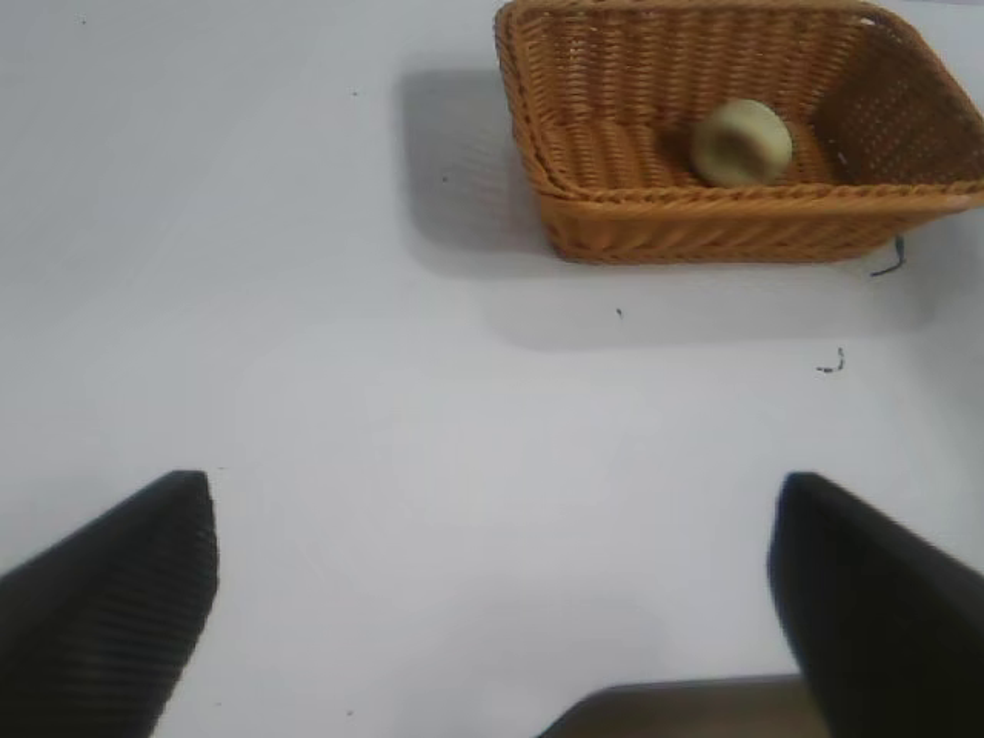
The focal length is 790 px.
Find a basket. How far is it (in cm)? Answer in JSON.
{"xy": [692, 231], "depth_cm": 40.1}
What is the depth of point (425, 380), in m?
0.39
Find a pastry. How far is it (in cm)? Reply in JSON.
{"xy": [738, 142], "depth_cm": 45.6}
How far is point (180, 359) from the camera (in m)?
0.38
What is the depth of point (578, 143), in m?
0.49
